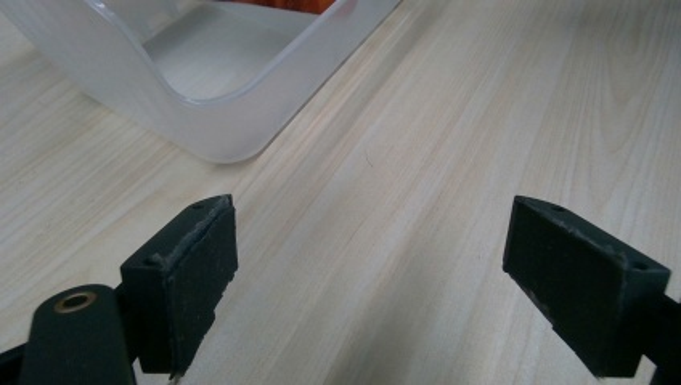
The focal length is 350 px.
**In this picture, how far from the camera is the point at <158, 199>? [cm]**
16.8 centimeters or so.

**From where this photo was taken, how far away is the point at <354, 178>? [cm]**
Maybe 17.5 centimeters.

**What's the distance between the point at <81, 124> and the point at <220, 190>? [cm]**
Straight line: 9.5 centimeters.

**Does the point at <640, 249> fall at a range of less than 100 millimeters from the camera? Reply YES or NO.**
NO

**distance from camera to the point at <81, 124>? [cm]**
Depth: 19.2 centimeters.

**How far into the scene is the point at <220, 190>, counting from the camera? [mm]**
Approximately 171 millimeters.

